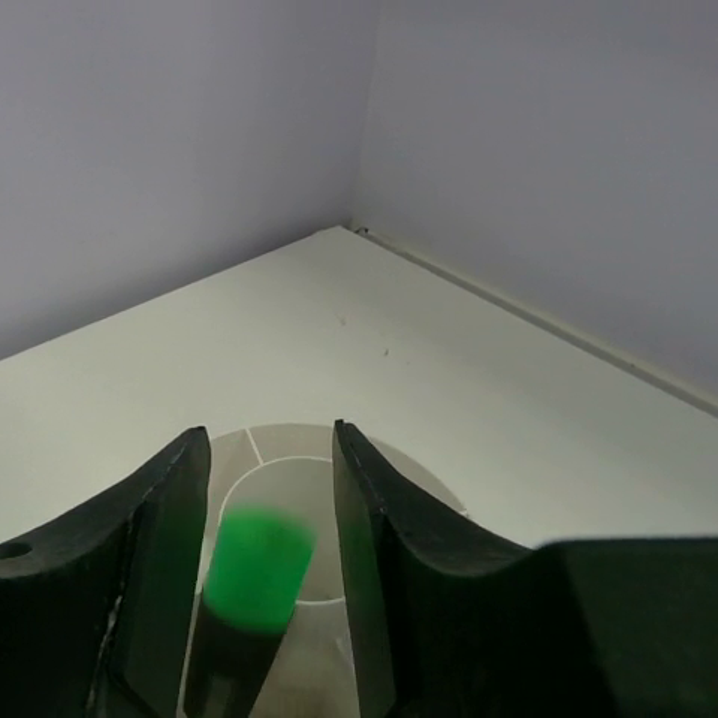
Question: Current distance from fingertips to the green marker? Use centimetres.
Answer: ~2.8cm.

